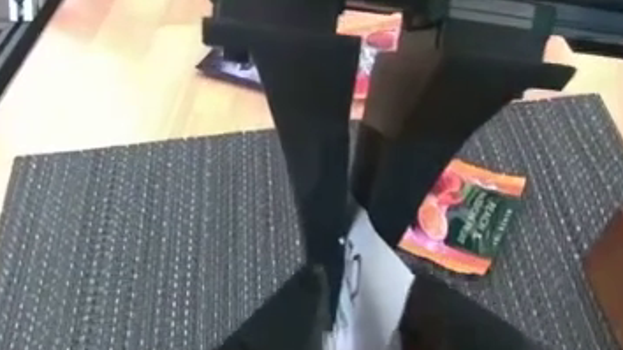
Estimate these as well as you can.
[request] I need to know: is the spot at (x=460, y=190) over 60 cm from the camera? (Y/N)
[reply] N.
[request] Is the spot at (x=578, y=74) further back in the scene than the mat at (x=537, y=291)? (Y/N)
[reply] Y.
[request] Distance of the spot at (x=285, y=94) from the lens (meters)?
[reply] Around 0.126 m.
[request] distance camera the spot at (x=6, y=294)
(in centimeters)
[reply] Around 29.3 cm.
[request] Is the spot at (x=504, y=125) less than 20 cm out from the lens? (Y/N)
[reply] N.
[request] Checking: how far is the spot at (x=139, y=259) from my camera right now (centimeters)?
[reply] Around 30.1 cm.
